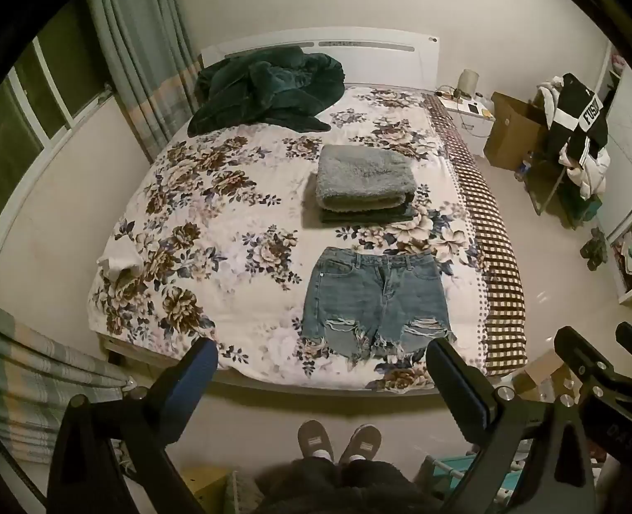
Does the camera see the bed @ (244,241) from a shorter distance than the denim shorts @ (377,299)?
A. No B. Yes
A.
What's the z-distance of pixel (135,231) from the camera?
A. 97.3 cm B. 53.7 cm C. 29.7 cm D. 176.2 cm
A.
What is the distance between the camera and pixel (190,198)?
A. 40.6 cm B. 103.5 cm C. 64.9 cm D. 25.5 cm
B.
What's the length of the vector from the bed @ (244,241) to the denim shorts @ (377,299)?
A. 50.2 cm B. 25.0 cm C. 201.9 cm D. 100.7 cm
A.
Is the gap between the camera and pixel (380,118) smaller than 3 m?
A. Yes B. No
A.
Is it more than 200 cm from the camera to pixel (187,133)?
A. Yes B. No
B.
